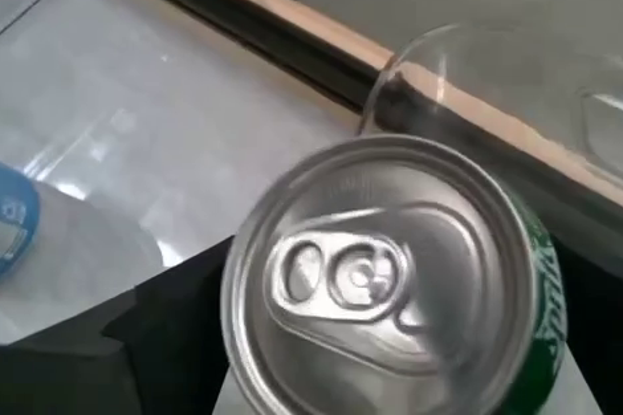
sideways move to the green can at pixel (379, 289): Left 7 mm.
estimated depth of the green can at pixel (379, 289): 75 mm.
